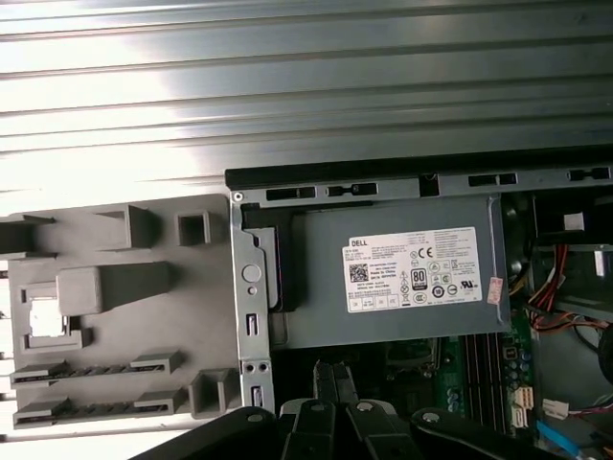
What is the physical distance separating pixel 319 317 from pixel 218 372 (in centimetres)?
18.6

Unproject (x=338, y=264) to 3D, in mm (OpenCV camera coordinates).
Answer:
(19, 16, 215)

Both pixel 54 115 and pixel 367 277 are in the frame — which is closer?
pixel 367 277

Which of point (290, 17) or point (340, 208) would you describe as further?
point (290, 17)

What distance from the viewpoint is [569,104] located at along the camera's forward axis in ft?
1.237

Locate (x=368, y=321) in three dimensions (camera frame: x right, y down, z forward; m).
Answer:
(0.036, 0.048, 0.215)

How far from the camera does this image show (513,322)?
355 millimetres

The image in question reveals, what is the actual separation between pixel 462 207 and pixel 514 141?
0.701 ft

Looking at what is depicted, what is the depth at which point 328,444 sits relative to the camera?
89 millimetres

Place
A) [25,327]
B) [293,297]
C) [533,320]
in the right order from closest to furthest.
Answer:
[293,297]
[533,320]
[25,327]

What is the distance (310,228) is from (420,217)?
0.063 meters

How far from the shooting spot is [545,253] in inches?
13.85

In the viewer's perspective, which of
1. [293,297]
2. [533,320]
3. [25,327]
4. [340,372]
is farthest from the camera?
[25,327]

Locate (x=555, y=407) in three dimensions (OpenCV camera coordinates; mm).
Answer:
(235, 160, 352)

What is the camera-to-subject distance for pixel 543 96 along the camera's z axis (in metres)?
0.378

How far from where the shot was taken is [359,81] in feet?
1.244

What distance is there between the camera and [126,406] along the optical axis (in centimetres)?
34.9

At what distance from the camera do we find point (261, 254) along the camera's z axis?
201 mm

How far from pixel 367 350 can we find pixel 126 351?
0.229 meters

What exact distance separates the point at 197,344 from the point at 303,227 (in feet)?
0.693

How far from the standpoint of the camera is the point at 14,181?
0.377 meters

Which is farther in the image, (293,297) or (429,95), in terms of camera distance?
(429,95)

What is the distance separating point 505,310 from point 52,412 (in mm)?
383
